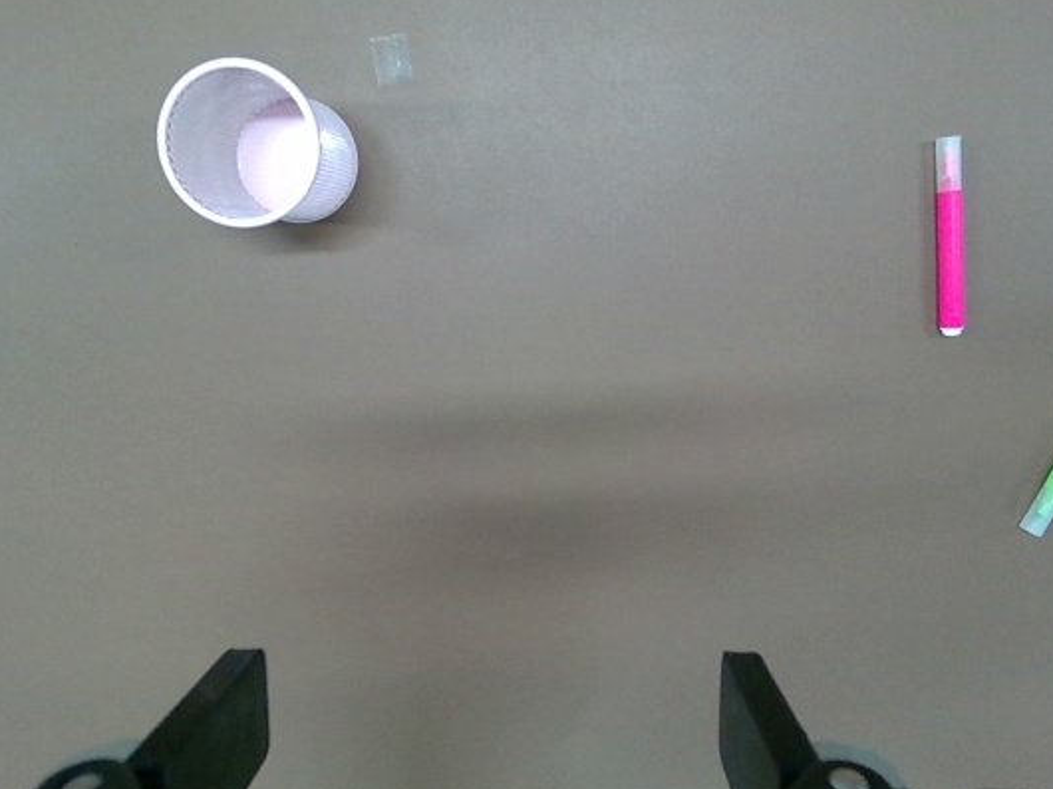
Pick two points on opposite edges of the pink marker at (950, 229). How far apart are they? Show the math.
True span ≈ 13.2 cm
Edge pixels: (950, 138), (950, 336)
Span in the image = 336 - 138 = 198 px
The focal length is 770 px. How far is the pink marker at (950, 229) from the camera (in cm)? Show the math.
Depth = focal length * true span / span in the image = 770 * 13.2 / 198 = 51.3 cm
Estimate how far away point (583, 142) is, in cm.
51.1
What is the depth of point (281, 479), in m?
0.560
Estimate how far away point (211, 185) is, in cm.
47.0
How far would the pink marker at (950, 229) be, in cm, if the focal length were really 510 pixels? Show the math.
Depth = focal length * true span / span in the image = 510 * 13.2 / 198 = 34.0 cm
